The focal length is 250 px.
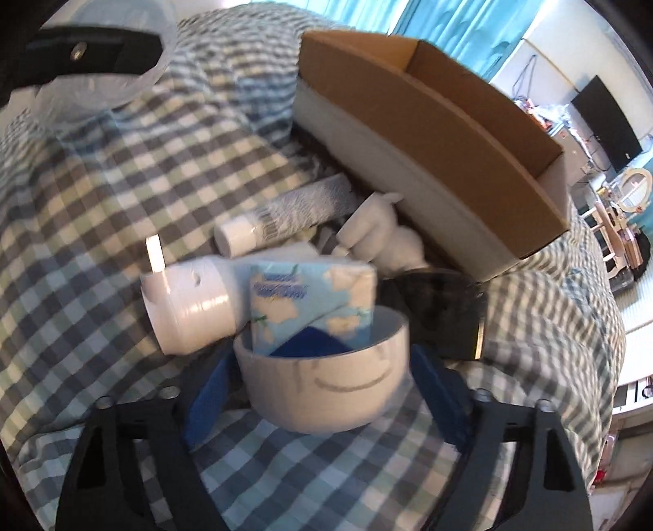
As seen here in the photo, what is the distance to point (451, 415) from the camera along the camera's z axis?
0.066 metres

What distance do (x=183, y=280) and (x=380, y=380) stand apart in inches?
3.44

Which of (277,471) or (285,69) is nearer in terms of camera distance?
(277,471)

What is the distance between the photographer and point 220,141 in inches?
5.31

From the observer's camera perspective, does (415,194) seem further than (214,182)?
Yes

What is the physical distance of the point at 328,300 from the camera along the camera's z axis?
0.100 meters

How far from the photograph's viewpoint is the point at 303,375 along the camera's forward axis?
0.076m

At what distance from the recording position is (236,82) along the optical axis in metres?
0.173

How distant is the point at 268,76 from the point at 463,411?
31.3cm

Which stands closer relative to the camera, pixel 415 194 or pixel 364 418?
pixel 364 418

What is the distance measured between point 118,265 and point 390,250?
0.162m

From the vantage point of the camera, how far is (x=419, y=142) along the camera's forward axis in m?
0.128

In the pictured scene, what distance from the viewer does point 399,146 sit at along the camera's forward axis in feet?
0.455

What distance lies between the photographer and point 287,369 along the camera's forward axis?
3.03 inches

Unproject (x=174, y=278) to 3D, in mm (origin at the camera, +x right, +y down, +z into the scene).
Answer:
(-64, 2, 92)

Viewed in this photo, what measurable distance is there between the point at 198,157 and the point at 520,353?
24.2 cm

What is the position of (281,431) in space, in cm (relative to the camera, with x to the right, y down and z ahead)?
(-2.0, 6.9, 9.3)
